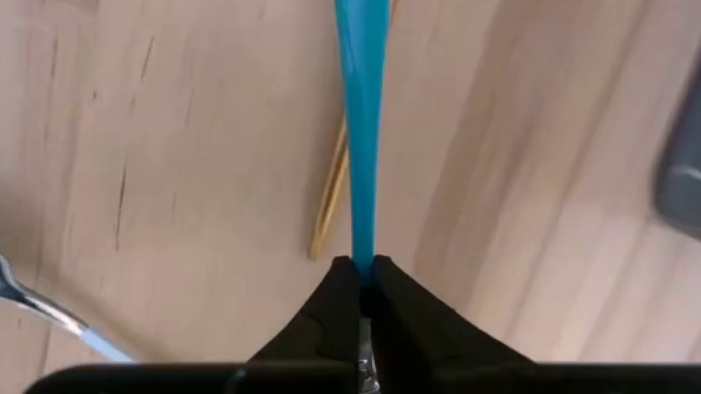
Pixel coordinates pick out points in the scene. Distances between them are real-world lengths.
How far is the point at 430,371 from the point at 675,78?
0.516 feet

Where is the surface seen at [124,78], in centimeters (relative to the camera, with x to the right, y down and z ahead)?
(-6.3, -3.3, 11.6)

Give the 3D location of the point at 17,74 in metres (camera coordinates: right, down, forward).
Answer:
(-0.090, -0.033, 0.110)

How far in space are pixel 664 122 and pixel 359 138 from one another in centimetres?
13.1

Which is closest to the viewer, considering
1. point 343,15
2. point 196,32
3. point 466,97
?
point 343,15

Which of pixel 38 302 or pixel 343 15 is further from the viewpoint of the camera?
pixel 38 302

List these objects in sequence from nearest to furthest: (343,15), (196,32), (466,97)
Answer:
(343,15) < (196,32) < (466,97)

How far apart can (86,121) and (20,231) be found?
39 millimetres

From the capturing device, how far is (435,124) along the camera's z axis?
5.57 inches

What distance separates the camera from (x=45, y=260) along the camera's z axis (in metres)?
0.122

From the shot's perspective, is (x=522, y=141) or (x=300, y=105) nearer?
(x=300, y=105)

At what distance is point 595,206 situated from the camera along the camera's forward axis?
164 millimetres

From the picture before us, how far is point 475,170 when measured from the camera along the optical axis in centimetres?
14.9

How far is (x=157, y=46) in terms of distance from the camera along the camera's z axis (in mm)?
116

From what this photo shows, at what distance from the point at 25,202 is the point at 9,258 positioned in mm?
18

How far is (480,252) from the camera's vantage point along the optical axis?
15.8cm

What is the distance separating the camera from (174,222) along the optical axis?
0.423 feet

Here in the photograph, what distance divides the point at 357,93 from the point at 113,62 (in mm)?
71

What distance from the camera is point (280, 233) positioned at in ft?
0.453

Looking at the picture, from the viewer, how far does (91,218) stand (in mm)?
123

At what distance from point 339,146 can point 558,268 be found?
0.326 ft

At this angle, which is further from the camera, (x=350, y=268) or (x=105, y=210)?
(x=105, y=210)

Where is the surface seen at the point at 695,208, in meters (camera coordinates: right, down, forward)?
(0.135, 0.004, 0.173)
